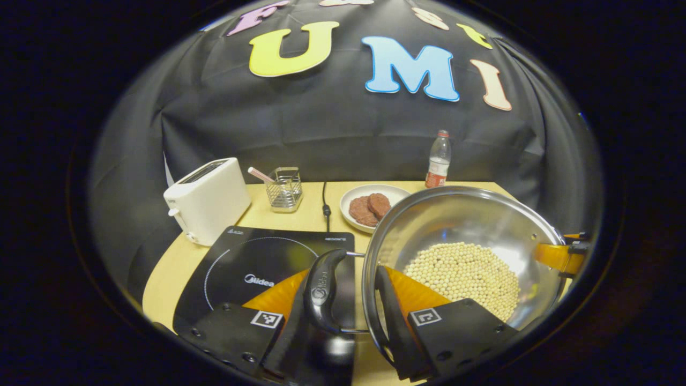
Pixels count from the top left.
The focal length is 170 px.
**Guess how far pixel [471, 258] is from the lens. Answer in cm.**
18.1 centimetres

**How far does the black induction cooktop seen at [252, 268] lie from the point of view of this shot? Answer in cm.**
22.5 centimetres

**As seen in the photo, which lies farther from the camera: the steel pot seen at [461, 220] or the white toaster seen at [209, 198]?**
the white toaster

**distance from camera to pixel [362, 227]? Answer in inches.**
14.8 inches

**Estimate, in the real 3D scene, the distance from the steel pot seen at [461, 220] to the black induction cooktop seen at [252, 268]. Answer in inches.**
13.5 inches

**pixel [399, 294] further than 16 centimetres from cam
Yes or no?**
no

